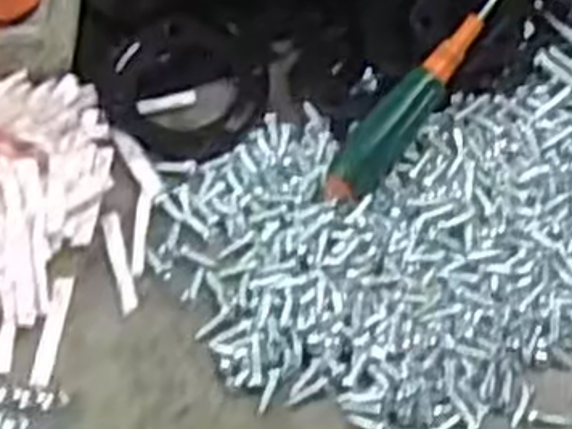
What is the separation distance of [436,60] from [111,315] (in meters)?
0.133

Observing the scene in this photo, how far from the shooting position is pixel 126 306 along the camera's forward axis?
35.1 cm

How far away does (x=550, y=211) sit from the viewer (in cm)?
33.3

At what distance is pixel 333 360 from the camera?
327mm

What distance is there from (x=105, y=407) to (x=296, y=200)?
8.7 cm

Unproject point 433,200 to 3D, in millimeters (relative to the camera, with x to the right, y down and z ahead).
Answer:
(49, -5, 344)

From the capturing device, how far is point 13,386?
34.2 centimetres

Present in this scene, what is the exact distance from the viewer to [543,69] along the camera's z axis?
35.8cm

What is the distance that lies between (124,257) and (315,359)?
74mm

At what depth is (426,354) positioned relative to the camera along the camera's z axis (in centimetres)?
31.7

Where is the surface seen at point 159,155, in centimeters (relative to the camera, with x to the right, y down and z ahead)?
(-4.2, -2.1, 37.6)

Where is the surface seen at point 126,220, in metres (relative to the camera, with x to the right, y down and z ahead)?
(-0.051, 0.001, 0.364)

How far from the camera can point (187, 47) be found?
392 millimetres

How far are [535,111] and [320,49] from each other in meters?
0.085

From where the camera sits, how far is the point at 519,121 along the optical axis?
353 mm

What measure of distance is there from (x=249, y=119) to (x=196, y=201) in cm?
3.8

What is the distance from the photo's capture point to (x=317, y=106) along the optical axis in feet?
1.233
